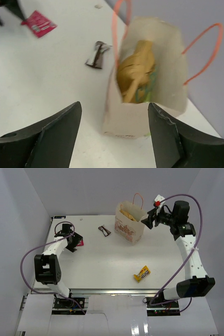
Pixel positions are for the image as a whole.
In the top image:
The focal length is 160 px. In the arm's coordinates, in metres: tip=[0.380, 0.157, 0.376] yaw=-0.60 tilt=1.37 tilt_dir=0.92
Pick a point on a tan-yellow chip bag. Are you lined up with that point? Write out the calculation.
Tan-yellow chip bag: at (134, 73)
Going straight down, the gripper lands at: (89, 151)
Offset right in the image ≈ 0.062 m
Offset up in the image ≈ 0.122 m
Image right, in the arm's axes = (cos(yaw), sin(yaw)) = (cos(-0.60), sin(-0.60)) = (0.825, -0.565)
Image up, in the arm's axes = (-sin(yaw), cos(yaw)) = (0.565, 0.825)
Move = offset right · image right + offset up · image up = 0.062 · (0.825, -0.565) + 0.122 · (0.565, 0.825) = (0.120, 0.066) m
Goal = tip + move = (0.380, 0.157) + (0.120, 0.066) = (0.500, 0.223) m
Length of the move = √(0.120² + 0.066²) = 0.137 m
Lined up (within 0.02 m)? 0.137 ≥ 0.02, so no
